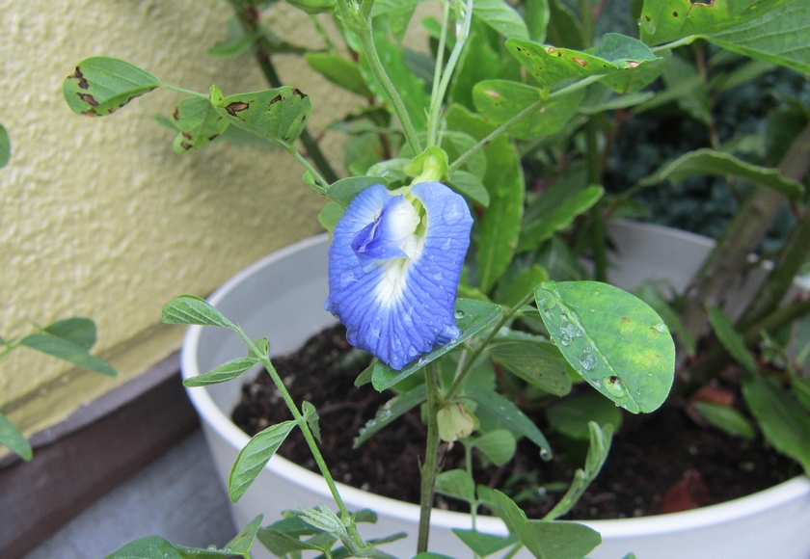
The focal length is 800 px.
Give an estimate of the distance between the green stem at (x=298, y=421) and the blue butterfly pea flower at (x=398, y=269). Give it in centimeters. Return JSON.
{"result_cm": 4.9}

Could you estimate how far the green leaf at (x=499, y=198) is from the camera, in centimeters? Return JSON.
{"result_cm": 34.9}

Can you tell how far the blue butterfly pea flower at (x=398, y=269) is from the camera, in centimeters? Return JSON.
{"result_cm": 21.7}

